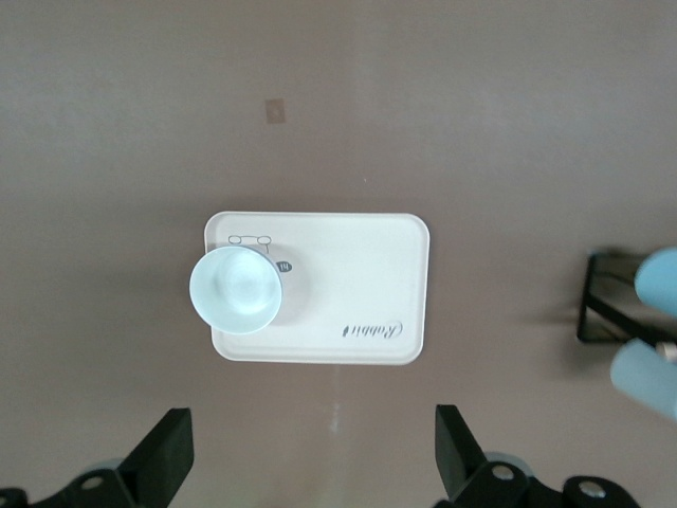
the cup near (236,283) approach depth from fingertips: 403 millimetres
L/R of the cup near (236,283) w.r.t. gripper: left
